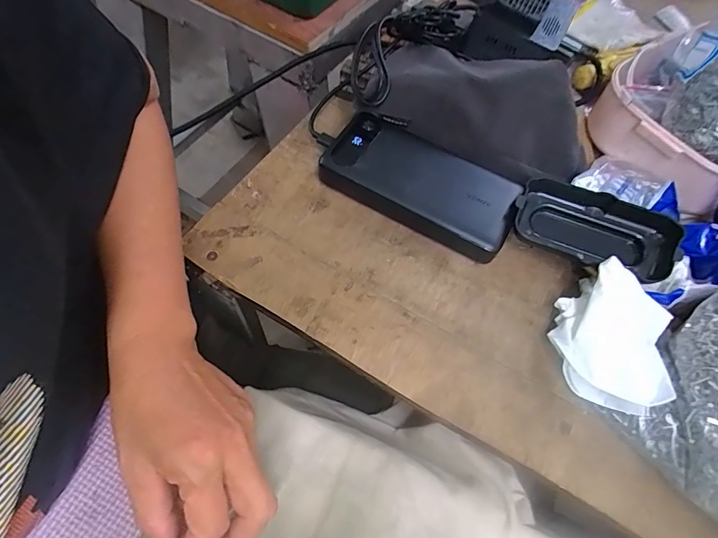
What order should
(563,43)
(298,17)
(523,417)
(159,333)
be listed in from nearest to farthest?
(159,333) < (523,417) < (563,43) < (298,17)

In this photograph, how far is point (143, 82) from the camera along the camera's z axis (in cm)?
28.5

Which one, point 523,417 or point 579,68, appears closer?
point 523,417

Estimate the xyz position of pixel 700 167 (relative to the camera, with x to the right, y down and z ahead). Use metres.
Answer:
(0.256, -0.076, 0.314)

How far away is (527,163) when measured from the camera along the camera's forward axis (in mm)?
345

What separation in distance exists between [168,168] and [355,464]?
248 millimetres

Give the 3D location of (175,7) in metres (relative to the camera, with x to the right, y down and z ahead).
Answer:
(-0.248, -0.354, 0.567)

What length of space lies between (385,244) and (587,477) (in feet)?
0.67

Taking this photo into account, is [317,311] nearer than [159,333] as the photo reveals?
No

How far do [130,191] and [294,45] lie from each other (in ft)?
1.05

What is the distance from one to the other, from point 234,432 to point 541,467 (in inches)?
7.37

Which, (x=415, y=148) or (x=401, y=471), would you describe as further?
(x=415, y=148)

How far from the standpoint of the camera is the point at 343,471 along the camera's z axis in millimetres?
277

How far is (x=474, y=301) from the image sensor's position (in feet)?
1.02

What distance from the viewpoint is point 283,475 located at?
0.886ft

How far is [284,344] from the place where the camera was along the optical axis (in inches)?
18.06

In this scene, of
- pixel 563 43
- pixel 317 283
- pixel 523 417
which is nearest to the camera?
pixel 523 417

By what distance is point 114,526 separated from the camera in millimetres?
253

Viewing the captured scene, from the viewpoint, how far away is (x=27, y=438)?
8.01 inches

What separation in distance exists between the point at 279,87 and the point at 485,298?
42.0 cm

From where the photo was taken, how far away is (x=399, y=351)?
11.33 inches

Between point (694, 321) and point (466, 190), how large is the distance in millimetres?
171

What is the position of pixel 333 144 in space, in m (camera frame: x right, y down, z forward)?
(-0.022, -0.105, 0.352)
